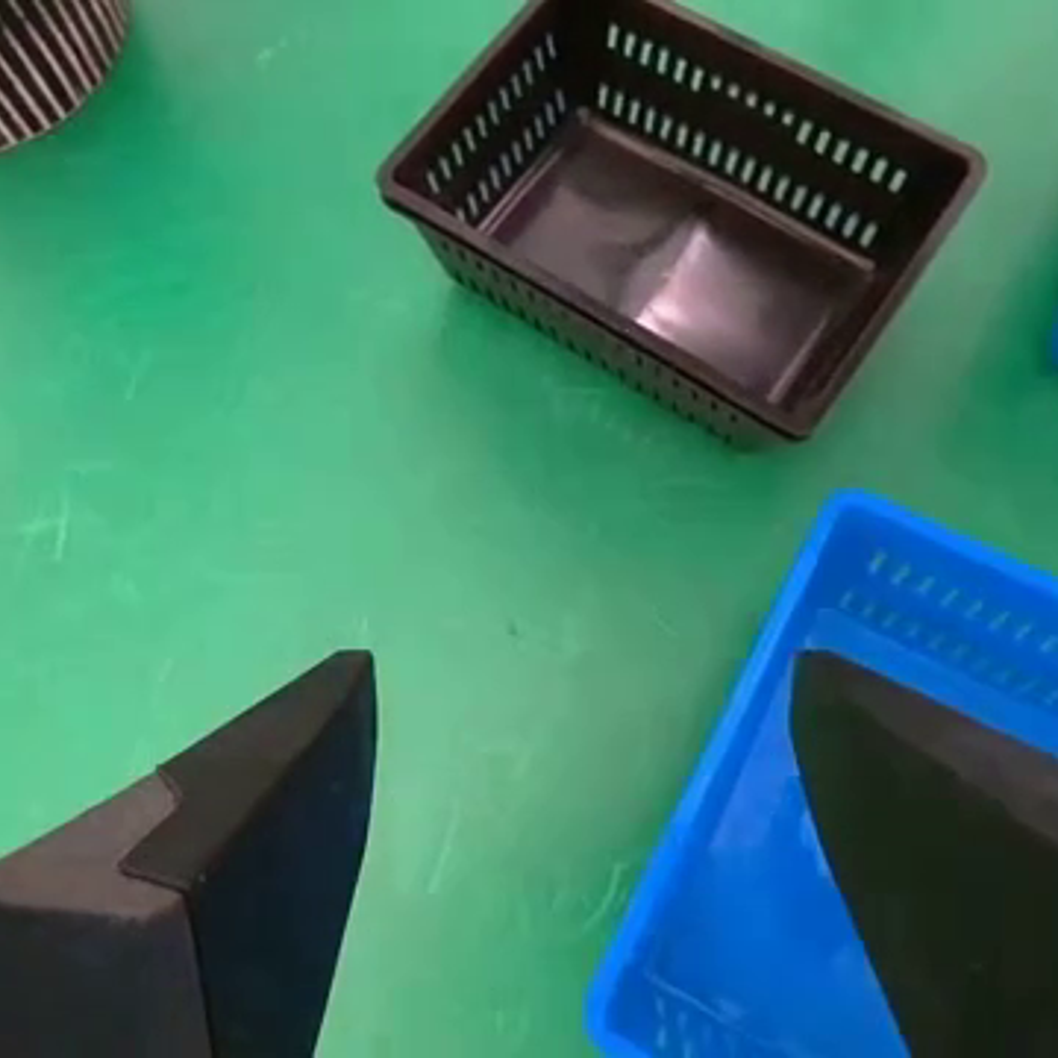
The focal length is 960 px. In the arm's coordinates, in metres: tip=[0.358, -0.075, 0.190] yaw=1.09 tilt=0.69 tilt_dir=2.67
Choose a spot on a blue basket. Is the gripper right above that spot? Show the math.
Blue basket: pixel (733, 971)
Where the gripper would land: (535, 814)
Error right in the image: about 0.054 m
Error up in the image: about -0.044 m
Image right, in the arm's axes = (cos(yaw), sin(yaw)) = (cos(1.09), sin(1.09)) = (0.462, 0.887)
Image up, in the arm's axes = (-sin(yaw), cos(yaw)) = (-0.887, 0.462)
Move = error right * image right + error up * image up = 0.054 * (0.462, 0.887) + (-0.044) * (-0.887, 0.462) = (0.064, 0.028) m
New position = tip + move = (0.358, -0.075) + (0.064, 0.028) = (0.422, -0.047) m
Distance to move = sqrt(0.064^2 + 0.028^2) = 0.070 m
Lined up (within 0.02 m)? 0.070 >= 0.02, so no
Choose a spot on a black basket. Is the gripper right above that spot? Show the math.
Black basket: pixel (680, 201)
Where the gripper would land: (535, 814)
Error right in the image: about 0.056 m
Error up in the image: about 0.217 m
Image right, in the arm's axes = (cos(yaw), sin(yaw)) = (cos(1.09), sin(1.09)) = (0.462, 0.887)
Image up, in the arm's axes = (-sin(yaw), cos(yaw)) = (-0.887, 0.462)
Move = error right * image right + error up * image up = 0.056 * (0.462, 0.887) + 0.217 * (-0.887, 0.462) = (-0.167, 0.150) m
New position = tip + move = (0.358, -0.075) + (-0.167, 0.150) = (0.191, 0.075) m
Distance to move = sqrt((-0.167)^2 + 0.150^2) = 0.224 m
Lined up (within 0.02 m)? 0.224 >= 0.02, so no
